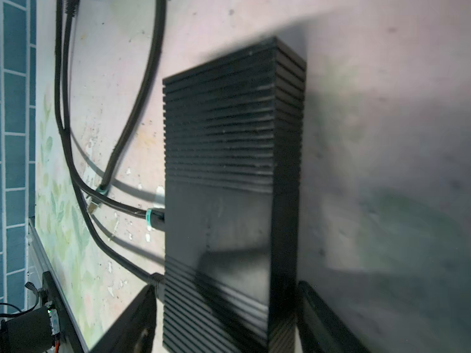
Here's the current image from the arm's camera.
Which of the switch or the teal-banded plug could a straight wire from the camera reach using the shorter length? The switch
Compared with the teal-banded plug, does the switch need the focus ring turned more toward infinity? No
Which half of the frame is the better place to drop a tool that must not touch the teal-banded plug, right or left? Right
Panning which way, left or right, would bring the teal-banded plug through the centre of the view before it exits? Left
